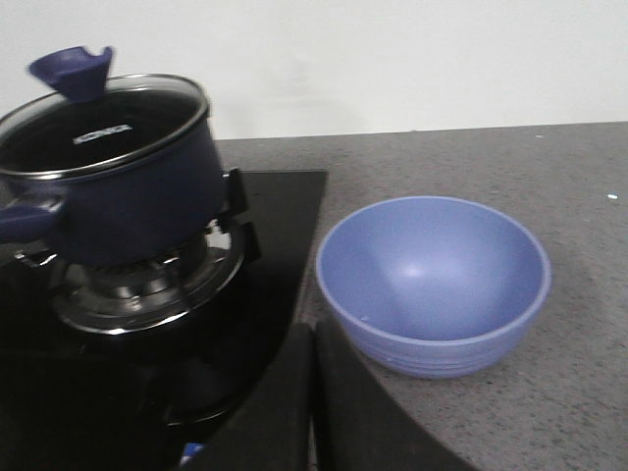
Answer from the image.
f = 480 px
| far object the blue lid knob at pixel 70,71 vs the lighter blue bowl at pixel 431,280 | the lighter blue bowl |
| line length pixel 494,61 to the blue lid knob at pixel 70,71 | 46 centimetres |
| pixel 176,325 to pixel 169,394 depth separation | 6 centimetres |
| farther from lens, pixel 515,280 or pixel 241,235 | pixel 241,235 |
| the pot at pixel 138,197 distance to camera | 34 centimetres |
| camera depth of the side handle at pixel 21,222 | 30 centimetres |
| pixel 385,351 or pixel 429,24 farther away | pixel 429,24 |
| pixel 494,61 depth from viewpoint | 57 centimetres |
